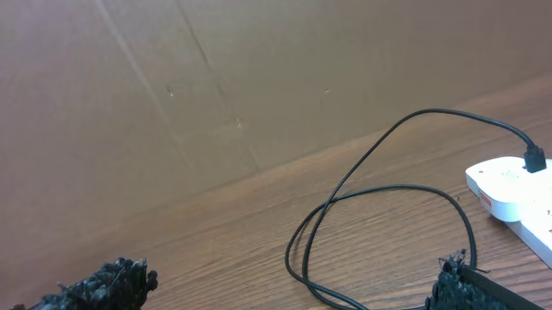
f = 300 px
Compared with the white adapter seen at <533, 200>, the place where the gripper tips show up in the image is lower.
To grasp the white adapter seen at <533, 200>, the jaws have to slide right.
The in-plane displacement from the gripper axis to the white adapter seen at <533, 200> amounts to 20.5 centimeters to the right and 6.3 centimeters down.
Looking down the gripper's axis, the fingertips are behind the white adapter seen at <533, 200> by 15.0 centimeters.
